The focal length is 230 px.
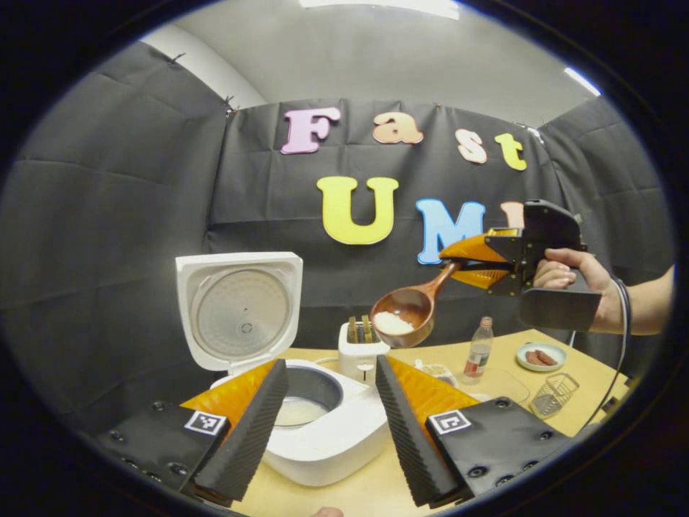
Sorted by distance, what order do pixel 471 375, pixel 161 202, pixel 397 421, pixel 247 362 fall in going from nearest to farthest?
pixel 397 421 < pixel 247 362 < pixel 471 375 < pixel 161 202

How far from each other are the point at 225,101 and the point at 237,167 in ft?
1.871

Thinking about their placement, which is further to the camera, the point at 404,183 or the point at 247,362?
the point at 404,183

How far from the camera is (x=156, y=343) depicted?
59.3 centimetres

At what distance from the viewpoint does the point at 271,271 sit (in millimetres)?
409

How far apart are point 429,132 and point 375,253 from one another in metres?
0.770

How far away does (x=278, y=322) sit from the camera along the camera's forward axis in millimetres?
467

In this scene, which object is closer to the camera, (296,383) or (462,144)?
(296,383)

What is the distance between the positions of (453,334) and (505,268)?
2.704ft

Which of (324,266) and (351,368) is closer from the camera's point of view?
(351,368)

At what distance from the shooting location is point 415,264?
95.5cm

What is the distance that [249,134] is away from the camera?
3.093ft

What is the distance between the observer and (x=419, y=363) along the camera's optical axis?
26.67 inches

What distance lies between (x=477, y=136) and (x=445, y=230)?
0.693 m

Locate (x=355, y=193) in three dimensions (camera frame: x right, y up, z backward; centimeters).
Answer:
(5.0, 31.8, -95.2)

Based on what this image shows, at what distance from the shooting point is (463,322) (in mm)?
891

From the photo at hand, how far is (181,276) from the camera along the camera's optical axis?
27.4cm

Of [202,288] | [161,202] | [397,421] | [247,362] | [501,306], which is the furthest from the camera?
[501,306]

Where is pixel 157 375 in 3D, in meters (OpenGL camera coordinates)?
(-0.717, -0.518, -0.547)

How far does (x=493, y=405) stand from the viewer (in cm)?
6.2

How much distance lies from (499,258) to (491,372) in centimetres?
60.5

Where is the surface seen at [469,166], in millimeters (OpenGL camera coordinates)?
(633, 520, -944)

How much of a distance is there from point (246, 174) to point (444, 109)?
3.756 ft
